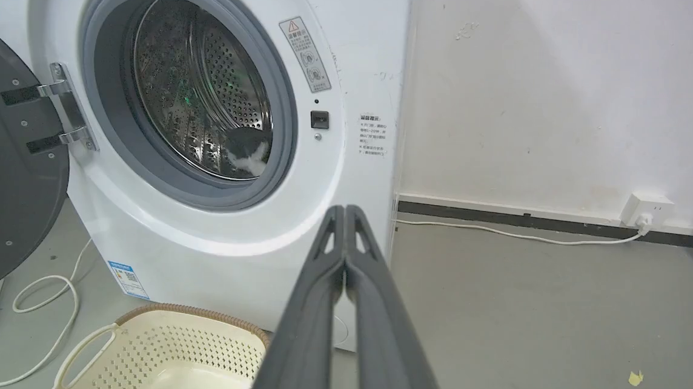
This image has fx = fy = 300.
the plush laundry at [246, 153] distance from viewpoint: 54cm
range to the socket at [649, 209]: 79cm
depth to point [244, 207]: 47cm
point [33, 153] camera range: 41cm
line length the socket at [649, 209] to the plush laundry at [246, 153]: 105cm
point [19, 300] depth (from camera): 70cm
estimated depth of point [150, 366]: 54cm
